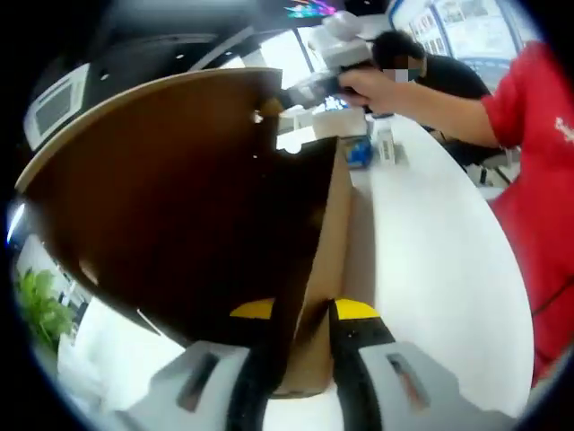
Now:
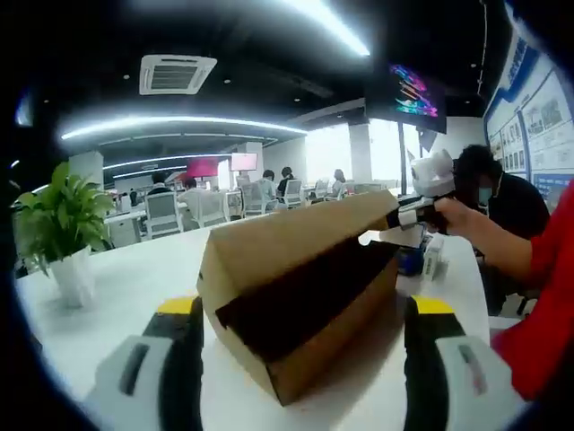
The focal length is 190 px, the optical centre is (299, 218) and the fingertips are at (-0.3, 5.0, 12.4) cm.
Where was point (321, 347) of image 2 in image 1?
[323, 297]
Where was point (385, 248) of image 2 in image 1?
[324, 145]
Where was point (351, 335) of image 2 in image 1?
[343, 261]
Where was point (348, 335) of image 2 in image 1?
[341, 263]
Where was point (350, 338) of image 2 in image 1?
[344, 266]
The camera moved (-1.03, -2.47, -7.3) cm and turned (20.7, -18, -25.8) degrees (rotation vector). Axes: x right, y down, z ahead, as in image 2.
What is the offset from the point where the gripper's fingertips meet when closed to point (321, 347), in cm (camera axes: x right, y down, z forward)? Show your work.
Same point in image 1: (323, 297)
Lens distortion: too large to triangulate
Depth by eye ≈ 15.8 cm
Right of the camera ≈ 2.2 cm
Down from the camera ≈ 13.0 cm
Offset = (right, down, depth) - fingertips = (2.2, 13.0, 15.8) - (-0.3, 5.0, 12.4) = (2.5, 8.0, 3.4) cm
Is that point where the fingertips would close? no
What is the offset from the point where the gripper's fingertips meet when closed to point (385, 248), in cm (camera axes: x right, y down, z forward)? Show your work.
Same point in image 1: (324, 145)
Lens distortion: too large to triangulate
Depth by eye ≈ 31.0 cm
Right of the camera ≈ 15.2 cm
Down from the camera ≈ 5.2 cm
Offset = (right, down, depth) - fingertips = (15.2, 5.2, 31.0) - (-0.3, 5.0, 12.4) = (15.5, 0.2, 18.6) cm
Is that point where the fingertips would close? no
